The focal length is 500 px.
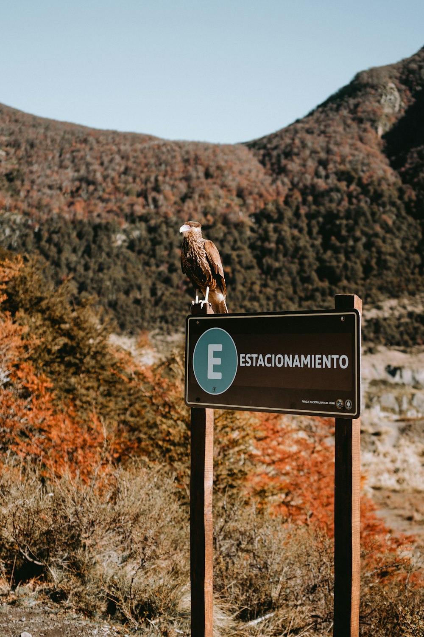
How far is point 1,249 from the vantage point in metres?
20.9

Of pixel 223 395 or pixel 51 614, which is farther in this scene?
pixel 51 614

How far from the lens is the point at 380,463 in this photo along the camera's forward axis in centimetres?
2016

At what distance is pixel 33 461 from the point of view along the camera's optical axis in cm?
1027

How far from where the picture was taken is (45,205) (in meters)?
41.1

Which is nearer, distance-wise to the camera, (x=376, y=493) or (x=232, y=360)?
(x=232, y=360)

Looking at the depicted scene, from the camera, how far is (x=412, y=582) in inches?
235

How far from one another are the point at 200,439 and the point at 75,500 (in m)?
2.56

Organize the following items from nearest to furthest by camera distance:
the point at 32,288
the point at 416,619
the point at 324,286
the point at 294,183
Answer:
the point at 416,619 → the point at 32,288 → the point at 324,286 → the point at 294,183

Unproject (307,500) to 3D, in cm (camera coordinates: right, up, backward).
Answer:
(214, -406, -1126)

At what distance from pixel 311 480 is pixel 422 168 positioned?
37.0 meters

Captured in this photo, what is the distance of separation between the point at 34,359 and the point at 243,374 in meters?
12.5

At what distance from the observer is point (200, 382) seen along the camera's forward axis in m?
2.61

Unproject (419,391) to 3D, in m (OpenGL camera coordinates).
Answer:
(11.27, -3.97, -27.27)

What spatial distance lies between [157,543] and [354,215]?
37.2m

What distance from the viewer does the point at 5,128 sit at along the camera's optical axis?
5000 centimetres

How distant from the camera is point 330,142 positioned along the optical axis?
4762cm

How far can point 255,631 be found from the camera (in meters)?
4.27

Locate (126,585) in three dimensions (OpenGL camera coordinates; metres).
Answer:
(-0.74, -2.30, -4.34)

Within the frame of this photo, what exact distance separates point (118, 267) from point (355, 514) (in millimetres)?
35484

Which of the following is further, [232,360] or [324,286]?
[324,286]

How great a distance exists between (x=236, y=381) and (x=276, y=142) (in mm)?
52709

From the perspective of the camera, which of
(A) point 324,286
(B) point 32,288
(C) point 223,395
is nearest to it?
(C) point 223,395
